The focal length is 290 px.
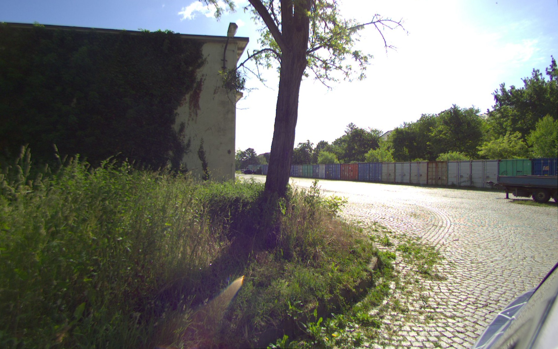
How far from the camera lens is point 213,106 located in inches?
387

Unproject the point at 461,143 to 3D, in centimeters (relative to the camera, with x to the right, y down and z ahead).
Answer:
(2955, -417, 4572)

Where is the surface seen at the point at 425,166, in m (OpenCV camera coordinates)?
(16.65, -0.49, 31.89)

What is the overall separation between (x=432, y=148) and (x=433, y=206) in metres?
52.8

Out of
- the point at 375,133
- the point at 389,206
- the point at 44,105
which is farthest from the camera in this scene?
the point at 375,133

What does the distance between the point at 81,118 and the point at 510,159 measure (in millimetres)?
29514

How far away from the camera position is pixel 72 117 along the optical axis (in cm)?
801

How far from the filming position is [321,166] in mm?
53921

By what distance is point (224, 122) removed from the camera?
32.6 ft

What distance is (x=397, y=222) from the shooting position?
8603mm

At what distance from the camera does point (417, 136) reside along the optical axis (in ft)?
200

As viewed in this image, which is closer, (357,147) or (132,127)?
(132,127)

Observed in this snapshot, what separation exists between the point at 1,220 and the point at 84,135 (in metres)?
6.97

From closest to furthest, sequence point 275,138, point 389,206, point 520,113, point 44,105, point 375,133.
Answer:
1. point 275,138
2. point 44,105
3. point 389,206
4. point 520,113
5. point 375,133

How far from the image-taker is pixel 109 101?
8.79m

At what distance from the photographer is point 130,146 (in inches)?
347

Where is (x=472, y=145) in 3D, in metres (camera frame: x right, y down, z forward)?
(30.47, -3.78, 44.68)

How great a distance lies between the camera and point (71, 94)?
27.4 feet

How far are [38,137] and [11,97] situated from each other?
125 cm

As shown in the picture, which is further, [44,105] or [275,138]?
[44,105]

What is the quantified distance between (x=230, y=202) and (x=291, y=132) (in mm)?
1721

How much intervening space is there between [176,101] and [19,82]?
13.4ft
